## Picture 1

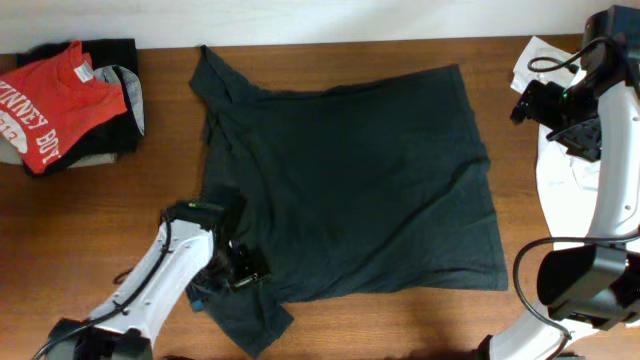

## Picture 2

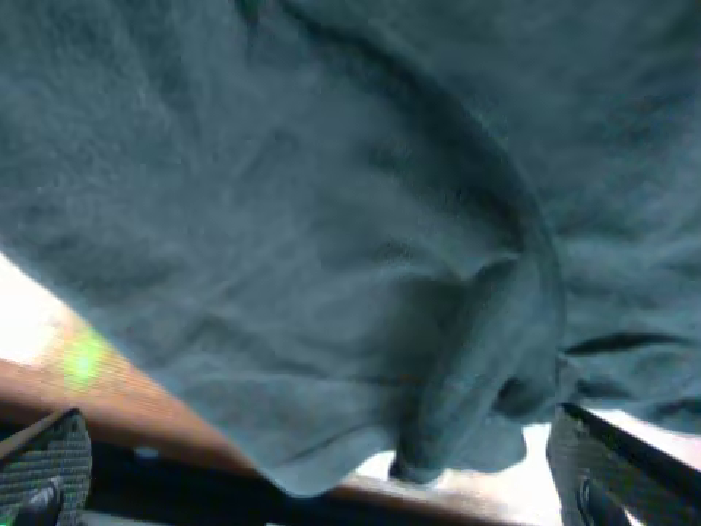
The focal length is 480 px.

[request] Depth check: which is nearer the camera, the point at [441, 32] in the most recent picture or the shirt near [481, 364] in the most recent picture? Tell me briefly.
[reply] The point at [441, 32] in the most recent picture.
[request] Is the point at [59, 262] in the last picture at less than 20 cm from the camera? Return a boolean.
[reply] true
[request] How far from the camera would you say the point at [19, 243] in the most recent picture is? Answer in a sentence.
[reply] I'd say 12.2 cm.
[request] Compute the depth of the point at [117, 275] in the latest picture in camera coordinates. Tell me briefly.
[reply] Estimated at 13.5 cm.
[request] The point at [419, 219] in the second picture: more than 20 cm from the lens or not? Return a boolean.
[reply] false
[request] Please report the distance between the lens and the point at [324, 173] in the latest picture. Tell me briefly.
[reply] Depth: 12.7 cm.
